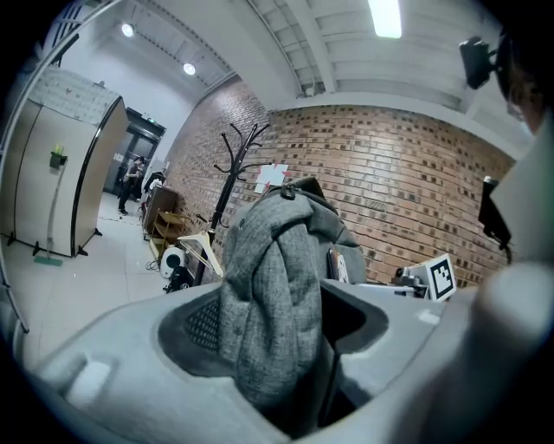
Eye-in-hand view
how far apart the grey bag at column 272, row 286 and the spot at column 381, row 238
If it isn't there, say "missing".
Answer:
~910 millimeters.
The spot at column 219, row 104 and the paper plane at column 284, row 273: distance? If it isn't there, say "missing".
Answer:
missing
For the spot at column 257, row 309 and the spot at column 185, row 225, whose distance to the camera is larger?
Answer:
The spot at column 185, row 225.
